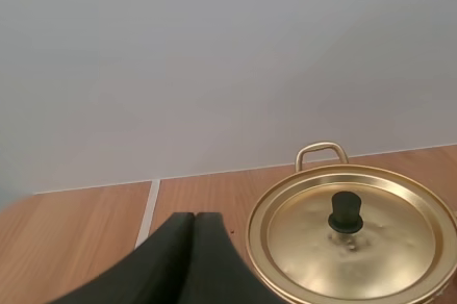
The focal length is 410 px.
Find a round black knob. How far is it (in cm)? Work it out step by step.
Pixel: (344, 220)
Edges: (345, 192), (345, 232)
Span in the image = 232 − 192 = 40 px
Actual span ≈ 3.3 cm
Depth = focal length × actual span / span in the image = 410 × 3.3 / 40 = 33.8 cm
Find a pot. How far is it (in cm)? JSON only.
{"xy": [355, 244], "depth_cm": 31.5}
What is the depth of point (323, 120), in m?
0.52
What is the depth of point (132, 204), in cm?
52.1
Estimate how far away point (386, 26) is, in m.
0.46
